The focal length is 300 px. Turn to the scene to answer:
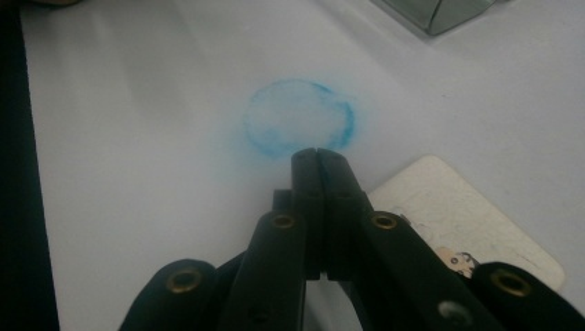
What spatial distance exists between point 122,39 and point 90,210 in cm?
9.9

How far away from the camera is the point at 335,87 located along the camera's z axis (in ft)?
0.464

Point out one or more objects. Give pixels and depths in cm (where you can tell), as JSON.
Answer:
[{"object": "small white eraser-like tile", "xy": [458, 221], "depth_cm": 10.8}, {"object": "clear grey compartment box", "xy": [442, 11]}, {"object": "blue smudged ring", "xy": [297, 116]}]

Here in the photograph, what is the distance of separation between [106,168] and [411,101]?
134 millimetres

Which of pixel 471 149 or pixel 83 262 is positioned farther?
pixel 471 149

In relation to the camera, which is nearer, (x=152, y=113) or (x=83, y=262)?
(x=83, y=262)

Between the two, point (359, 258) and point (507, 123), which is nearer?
point (359, 258)

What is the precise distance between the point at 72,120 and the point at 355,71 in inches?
5.22

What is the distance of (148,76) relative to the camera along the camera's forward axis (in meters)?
0.146

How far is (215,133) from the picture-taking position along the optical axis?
5.08 inches

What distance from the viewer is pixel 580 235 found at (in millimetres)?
105

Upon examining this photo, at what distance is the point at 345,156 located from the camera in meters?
0.122

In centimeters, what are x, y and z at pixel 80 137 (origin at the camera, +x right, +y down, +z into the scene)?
(-9.1, -1.2, 12.9)

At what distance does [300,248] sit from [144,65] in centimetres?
13.4

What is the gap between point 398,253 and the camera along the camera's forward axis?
0.061m

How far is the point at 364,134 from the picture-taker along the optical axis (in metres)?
0.128

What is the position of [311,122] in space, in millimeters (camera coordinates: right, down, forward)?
(8, -19, 131)

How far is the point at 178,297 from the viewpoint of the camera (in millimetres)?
54
